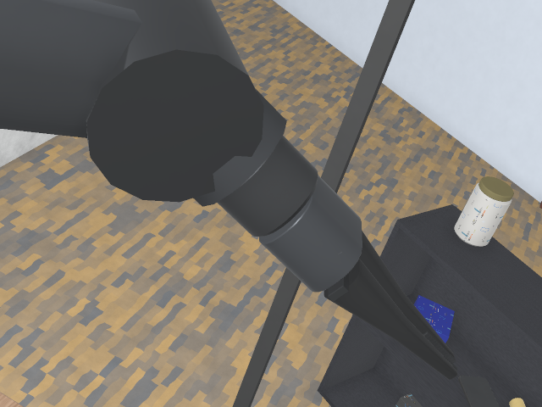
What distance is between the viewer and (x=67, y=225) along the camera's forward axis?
2.37 metres

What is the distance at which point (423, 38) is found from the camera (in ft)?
12.15

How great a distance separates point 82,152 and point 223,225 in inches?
22.23

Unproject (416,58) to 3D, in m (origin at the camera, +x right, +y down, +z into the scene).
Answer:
(0.698, -0.694, 3.753)

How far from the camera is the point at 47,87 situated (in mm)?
391

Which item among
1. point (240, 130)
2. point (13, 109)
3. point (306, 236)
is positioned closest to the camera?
point (13, 109)

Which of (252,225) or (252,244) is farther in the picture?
(252,244)

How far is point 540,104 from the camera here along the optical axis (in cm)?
329.6

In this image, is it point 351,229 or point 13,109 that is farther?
point 351,229

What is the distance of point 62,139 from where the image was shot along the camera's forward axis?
2735mm

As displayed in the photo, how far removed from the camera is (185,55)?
406 millimetres

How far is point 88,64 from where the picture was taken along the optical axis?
400 millimetres

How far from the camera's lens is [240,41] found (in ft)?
12.68

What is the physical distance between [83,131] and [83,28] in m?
0.06

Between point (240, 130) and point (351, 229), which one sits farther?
point (351, 229)

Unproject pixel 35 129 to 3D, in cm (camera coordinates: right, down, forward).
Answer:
(-12.5, -3.9, 41.4)

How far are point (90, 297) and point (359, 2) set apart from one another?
7.905ft

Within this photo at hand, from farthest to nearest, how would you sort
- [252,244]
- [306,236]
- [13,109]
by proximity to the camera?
[252,244]
[306,236]
[13,109]

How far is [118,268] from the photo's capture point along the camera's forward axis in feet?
7.49

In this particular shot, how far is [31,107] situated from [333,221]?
0.643ft

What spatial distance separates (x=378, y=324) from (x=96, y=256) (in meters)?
1.88

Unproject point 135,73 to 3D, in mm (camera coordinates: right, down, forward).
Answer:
(-70, -67, 405)

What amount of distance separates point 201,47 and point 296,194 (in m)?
0.11
